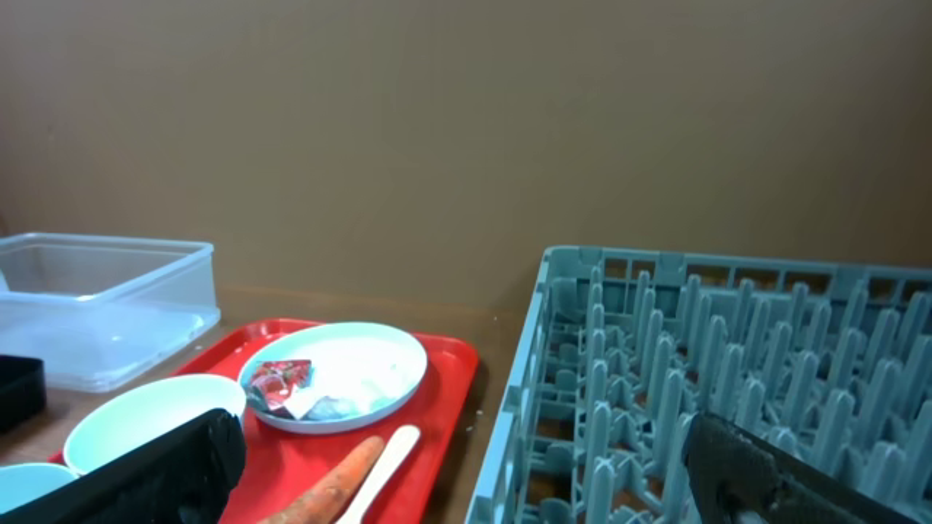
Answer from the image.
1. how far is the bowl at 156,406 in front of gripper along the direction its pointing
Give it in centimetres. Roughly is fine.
23 cm
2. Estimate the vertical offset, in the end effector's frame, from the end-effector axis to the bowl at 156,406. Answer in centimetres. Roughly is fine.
20 cm down
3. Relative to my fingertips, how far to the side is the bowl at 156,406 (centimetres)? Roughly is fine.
26 cm to the left
